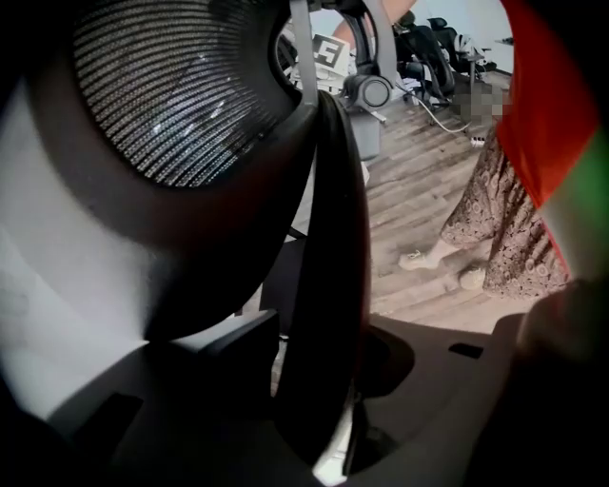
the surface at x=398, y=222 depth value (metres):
0.927
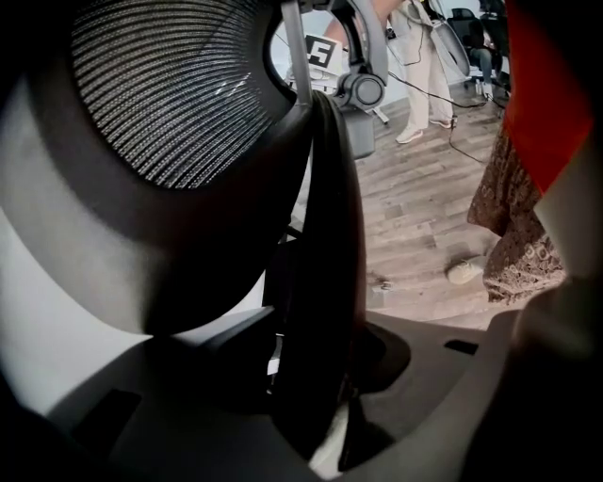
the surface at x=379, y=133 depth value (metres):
1.322
